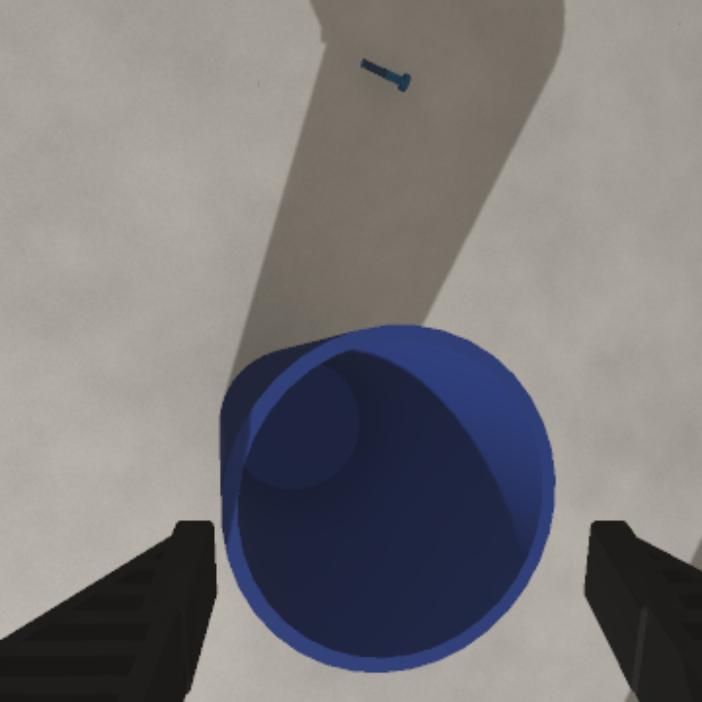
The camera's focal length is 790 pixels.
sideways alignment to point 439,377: Right by 12 mm.
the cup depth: 222 mm.
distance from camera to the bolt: 250 mm.
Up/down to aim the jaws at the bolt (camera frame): Up.
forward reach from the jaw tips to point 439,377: 48 mm.
